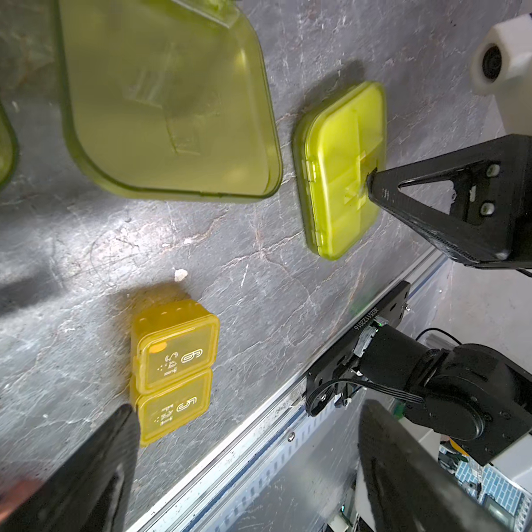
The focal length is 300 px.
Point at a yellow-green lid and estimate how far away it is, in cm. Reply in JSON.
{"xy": [339, 135], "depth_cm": 16.5}
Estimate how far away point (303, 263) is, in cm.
22.2
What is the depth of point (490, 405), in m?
0.239
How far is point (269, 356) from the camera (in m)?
0.235
